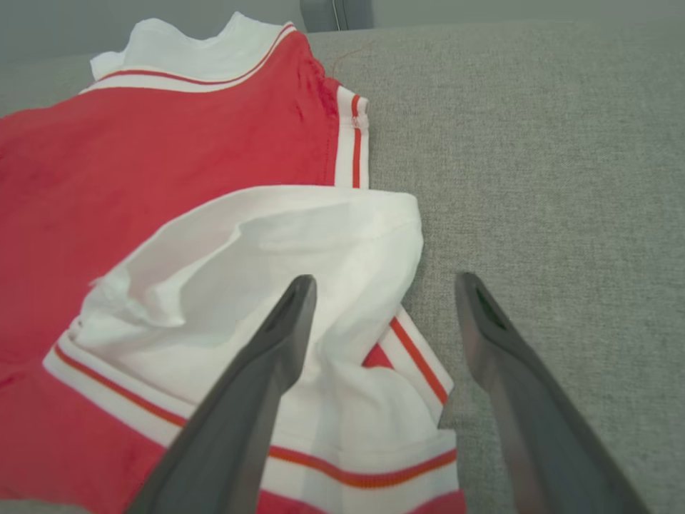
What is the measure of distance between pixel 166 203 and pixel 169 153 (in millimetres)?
34

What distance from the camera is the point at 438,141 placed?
0.17 metres

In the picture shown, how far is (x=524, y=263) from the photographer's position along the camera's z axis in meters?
0.14

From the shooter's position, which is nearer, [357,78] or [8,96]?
[357,78]

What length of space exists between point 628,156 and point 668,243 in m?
0.05

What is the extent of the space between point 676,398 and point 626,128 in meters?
0.13

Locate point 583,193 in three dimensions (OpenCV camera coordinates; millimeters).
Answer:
(110, -29, 150)

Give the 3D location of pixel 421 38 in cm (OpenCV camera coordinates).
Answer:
(5.0, -14.0, 21.8)

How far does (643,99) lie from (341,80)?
16.6 centimetres

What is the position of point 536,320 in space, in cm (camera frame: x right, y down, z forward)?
(7.5, 2.5, 12.9)

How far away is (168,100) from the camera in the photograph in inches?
8.65

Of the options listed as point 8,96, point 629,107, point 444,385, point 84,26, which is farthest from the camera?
point 84,26

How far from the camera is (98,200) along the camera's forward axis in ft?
0.64

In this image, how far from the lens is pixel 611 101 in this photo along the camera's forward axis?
0.559ft

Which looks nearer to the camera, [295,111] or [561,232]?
[561,232]

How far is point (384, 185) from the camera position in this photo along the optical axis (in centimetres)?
16.6

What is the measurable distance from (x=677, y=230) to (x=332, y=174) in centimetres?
15.6

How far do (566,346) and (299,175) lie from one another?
0.14 metres

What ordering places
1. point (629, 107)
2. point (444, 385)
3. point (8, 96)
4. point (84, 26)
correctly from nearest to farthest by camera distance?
1. point (444, 385)
2. point (629, 107)
3. point (8, 96)
4. point (84, 26)

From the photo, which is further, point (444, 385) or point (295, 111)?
point (295, 111)

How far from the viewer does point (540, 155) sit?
162 mm

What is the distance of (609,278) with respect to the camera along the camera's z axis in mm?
132

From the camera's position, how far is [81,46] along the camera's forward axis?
591 millimetres
